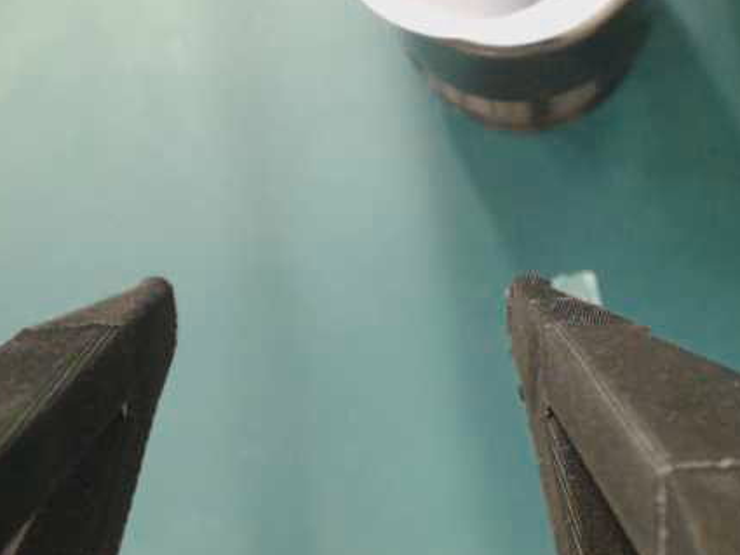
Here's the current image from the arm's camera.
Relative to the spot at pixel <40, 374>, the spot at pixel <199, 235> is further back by 230 millimetres.
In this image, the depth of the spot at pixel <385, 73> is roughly 336 millimetres.
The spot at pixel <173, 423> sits 326 millimetres from the camera.
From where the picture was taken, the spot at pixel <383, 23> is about 339 millimetres away.
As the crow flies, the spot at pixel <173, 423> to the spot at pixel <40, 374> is 224 millimetres.
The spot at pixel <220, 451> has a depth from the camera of 323 millimetres.
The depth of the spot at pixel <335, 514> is 314 millimetres.
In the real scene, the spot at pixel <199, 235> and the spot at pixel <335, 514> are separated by 91 millimetres, point to point.
